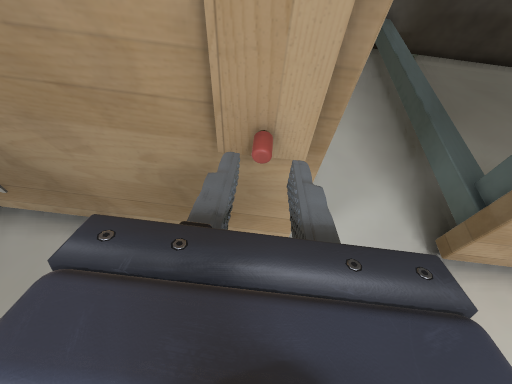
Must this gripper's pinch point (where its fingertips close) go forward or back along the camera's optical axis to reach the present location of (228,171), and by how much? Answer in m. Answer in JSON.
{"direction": "back", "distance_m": 0.028}

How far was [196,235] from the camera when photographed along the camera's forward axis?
7.5 centimetres

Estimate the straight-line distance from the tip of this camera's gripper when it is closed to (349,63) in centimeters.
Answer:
9.5

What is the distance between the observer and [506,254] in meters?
0.37

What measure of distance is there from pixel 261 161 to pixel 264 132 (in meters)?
0.02

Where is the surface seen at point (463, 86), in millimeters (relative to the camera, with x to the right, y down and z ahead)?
(662, -336, 795)

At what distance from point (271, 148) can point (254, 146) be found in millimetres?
13

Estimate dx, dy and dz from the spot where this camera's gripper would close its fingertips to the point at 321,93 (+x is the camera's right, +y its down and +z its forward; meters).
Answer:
(0.040, -0.053, 0.009)

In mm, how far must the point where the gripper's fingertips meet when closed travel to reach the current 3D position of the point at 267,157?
29

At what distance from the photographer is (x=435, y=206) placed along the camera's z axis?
494 millimetres

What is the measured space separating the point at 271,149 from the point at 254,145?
0.53 inches

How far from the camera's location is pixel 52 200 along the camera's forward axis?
0.36 metres

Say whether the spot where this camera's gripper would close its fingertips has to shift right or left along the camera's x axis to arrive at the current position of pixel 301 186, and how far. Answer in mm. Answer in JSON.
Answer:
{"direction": "right", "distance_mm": 18}

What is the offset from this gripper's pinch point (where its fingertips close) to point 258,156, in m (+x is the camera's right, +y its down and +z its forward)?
(-0.004, -0.012, 0.026)

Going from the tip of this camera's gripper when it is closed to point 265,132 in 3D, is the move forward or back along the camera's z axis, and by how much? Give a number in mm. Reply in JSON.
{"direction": "forward", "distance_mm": 34}

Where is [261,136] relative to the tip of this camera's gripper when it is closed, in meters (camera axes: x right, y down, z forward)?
(-0.001, -0.029, 0.031)

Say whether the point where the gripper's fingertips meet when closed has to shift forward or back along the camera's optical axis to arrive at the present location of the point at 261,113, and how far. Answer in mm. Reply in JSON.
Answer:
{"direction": "forward", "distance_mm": 26}

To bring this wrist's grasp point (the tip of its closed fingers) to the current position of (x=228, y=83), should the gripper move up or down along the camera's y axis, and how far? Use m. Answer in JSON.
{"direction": "up", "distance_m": 0.060}

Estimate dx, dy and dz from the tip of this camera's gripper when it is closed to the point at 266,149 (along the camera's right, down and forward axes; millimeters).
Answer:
(2, -17, 23)

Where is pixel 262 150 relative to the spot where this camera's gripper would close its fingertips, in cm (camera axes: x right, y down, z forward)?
(-0.1, -1.6, 2.2)
